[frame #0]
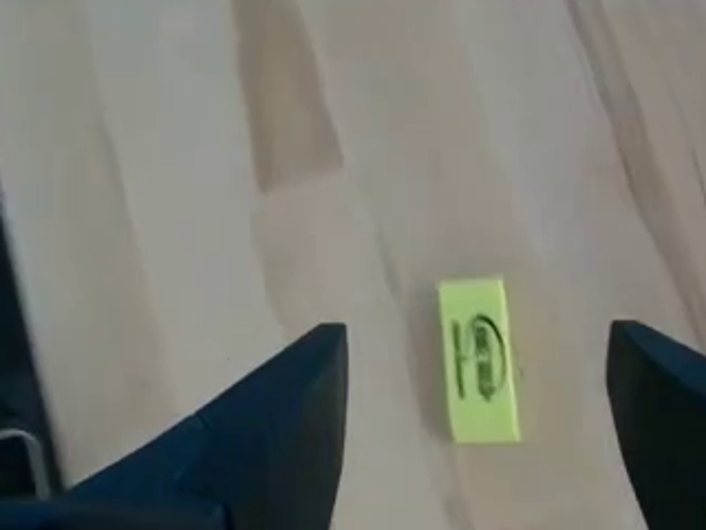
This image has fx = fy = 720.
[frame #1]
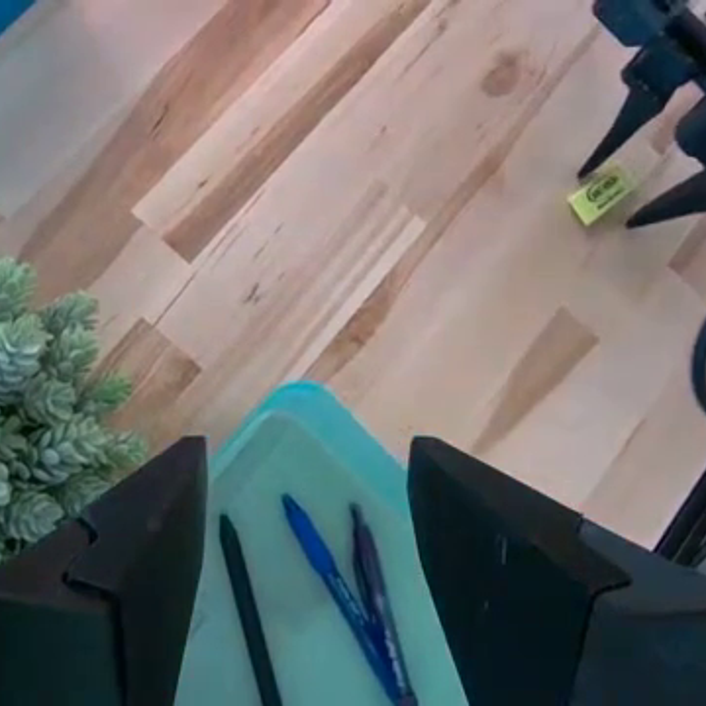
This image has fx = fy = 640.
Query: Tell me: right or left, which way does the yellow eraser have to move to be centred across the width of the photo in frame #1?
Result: left
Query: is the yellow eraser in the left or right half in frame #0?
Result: right
